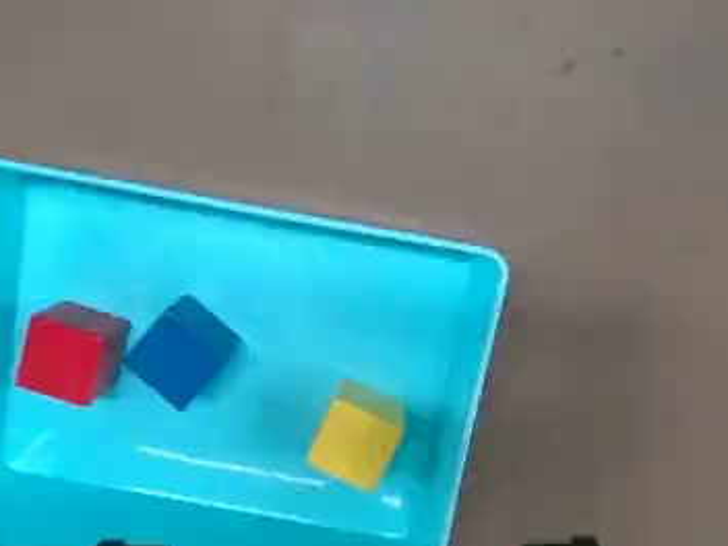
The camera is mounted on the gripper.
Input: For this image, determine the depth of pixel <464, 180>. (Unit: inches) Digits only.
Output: 20.6
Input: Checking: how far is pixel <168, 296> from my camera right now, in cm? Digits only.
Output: 54.4
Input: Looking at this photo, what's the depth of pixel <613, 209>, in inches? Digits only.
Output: 20.5
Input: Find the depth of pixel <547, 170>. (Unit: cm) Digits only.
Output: 51.8
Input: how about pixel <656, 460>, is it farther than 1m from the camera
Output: no
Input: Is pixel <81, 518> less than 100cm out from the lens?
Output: yes
